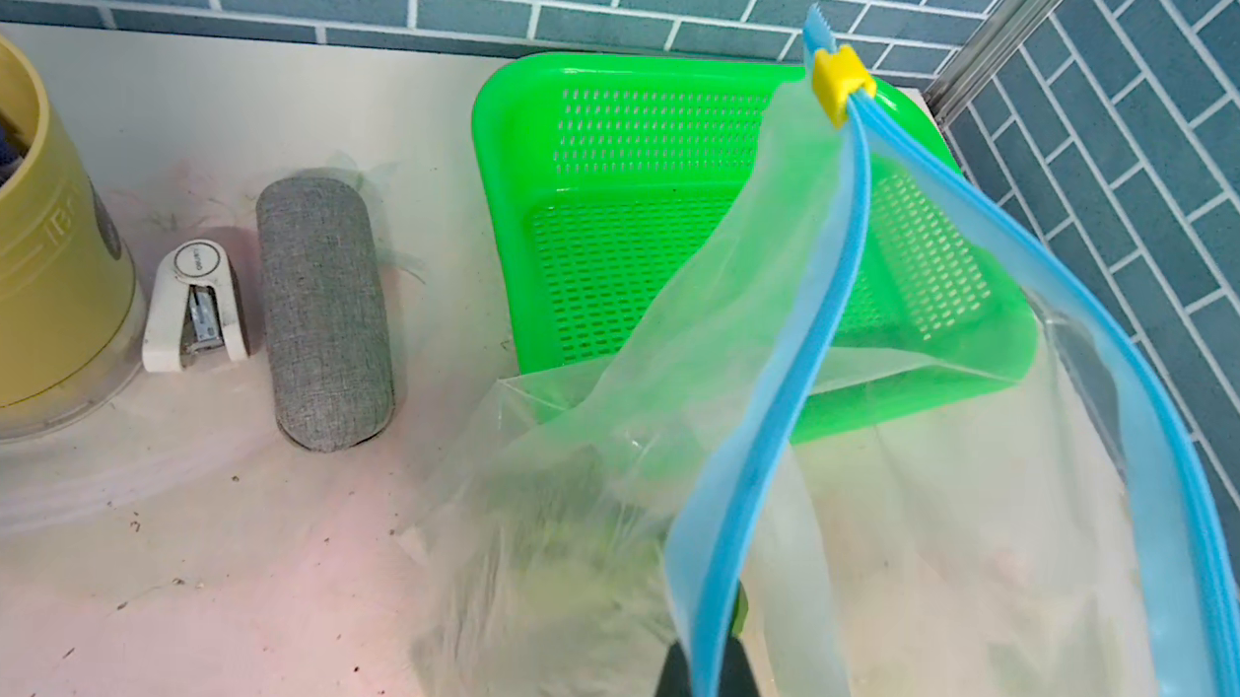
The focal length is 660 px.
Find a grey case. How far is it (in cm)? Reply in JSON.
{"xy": [328, 337], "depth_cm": 36.2}
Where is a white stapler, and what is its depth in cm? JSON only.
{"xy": [190, 305], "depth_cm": 35.5}
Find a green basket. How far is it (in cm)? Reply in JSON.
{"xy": [618, 144], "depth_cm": 49.2}
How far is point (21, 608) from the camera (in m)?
0.291
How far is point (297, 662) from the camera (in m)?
0.317
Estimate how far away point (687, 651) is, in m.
0.087
